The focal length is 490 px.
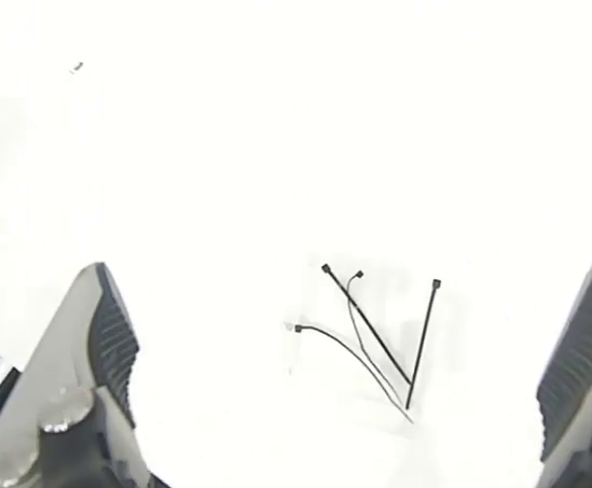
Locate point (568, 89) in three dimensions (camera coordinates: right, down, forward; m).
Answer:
(0.177, -0.100, 0.289)

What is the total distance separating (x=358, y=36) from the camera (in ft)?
1.055

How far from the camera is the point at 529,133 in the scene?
11.58 inches

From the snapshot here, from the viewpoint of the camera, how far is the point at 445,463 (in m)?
0.303

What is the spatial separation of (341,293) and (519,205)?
0.129 metres

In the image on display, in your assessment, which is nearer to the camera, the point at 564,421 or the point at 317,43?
the point at 564,421

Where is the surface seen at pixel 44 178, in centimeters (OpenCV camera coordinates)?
(-18.3, -5.0, 37.5)

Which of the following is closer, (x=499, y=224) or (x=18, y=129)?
(x=499, y=224)

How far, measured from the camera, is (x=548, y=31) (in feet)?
0.959

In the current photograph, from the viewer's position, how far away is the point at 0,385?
0.768 m

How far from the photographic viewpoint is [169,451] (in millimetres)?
348

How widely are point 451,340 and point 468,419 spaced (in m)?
0.051

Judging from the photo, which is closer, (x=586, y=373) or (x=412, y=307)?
(x=586, y=373)

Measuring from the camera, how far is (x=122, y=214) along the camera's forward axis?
1.182 ft

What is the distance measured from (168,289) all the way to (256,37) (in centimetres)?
18.8

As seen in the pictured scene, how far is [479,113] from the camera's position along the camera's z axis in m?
0.302

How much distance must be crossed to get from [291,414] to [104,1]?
328mm
